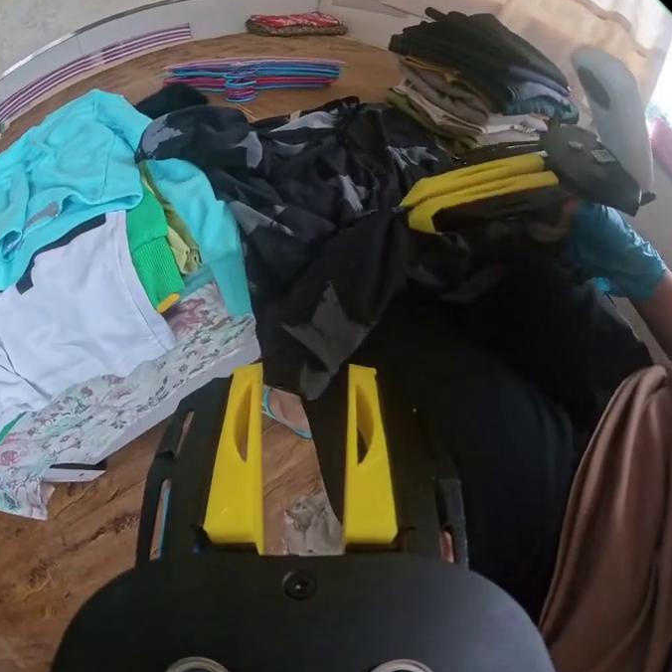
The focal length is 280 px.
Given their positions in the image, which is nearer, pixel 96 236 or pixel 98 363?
pixel 96 236

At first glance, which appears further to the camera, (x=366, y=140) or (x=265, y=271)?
(x=366, y=140)

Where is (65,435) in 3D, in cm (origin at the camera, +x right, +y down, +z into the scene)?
(-46.2, 16.0, 31.5)

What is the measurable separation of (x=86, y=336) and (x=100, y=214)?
13.7 cm

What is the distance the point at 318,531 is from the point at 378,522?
29.3 centimetres

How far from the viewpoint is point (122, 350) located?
257 millimetres

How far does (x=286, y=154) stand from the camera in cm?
37.1

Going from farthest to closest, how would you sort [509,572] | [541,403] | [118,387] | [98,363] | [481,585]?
1. [118,387]
2. [98,363]
3. [541,403]
4. [509,572]
5. [481,585]

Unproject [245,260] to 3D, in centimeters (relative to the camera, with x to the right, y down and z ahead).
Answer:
(-9.3, -8.0, 27.8)

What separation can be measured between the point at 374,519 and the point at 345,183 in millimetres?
404

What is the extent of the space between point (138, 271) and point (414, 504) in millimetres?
298

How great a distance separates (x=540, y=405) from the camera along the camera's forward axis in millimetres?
212

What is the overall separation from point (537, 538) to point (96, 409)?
0.57 meters

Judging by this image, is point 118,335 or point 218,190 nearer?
point 118,335

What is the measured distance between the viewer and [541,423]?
19.3cm

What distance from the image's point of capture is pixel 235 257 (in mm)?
285

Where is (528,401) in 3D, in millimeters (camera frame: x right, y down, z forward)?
(169, 52, 210)

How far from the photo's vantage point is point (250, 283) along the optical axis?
27.4 centimetres

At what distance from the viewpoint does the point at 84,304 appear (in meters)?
0.21

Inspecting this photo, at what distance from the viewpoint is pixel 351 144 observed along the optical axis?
419 mm

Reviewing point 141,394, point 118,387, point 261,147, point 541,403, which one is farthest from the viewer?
point 141,394

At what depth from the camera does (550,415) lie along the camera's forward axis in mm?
204

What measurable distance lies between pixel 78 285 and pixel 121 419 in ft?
1.15
